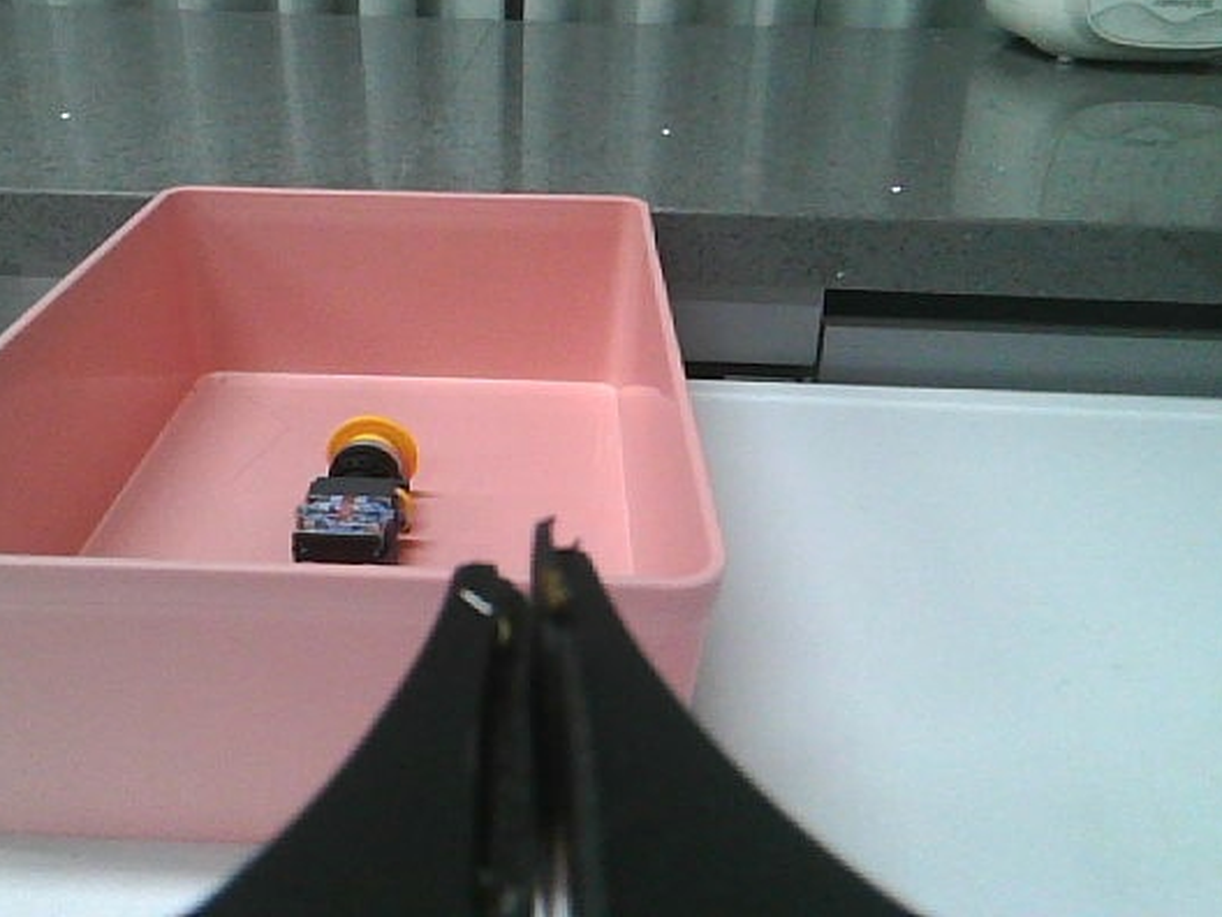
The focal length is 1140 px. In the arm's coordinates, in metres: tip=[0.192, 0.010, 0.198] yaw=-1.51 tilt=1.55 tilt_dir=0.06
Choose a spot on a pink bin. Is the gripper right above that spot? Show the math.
Pink bin: at (86, 644)
Spot straight below the gripper: below the image
Offset right in the image: about -0.111 m
Offset up in the image: about 0.143 m
Image right, in the arm's axes = (cos(yaw), sin(yaw)) = (cos(-1.51), sin(-1.51)) = (0.061, -0.998)
Image up, in the arm's axes = (-sin(yaw), cos(yaw)) = (0.998, 0.061)
Move = offset right * image right + offset up * image up = -0.111 * (0.061, -0.998) + 0.143 * (0.998, 0.061) = (0.136, 0.120) m
New position = tip + move = (0.192, 0.010) + (0.136, 0.120) = (0.328, 0.130) m
Length of the move = sqrt(0.136^2 + 0.120^2) = 0.181 m
Lined up (within 0.02 m)? 0.181 >= 0.02, so no
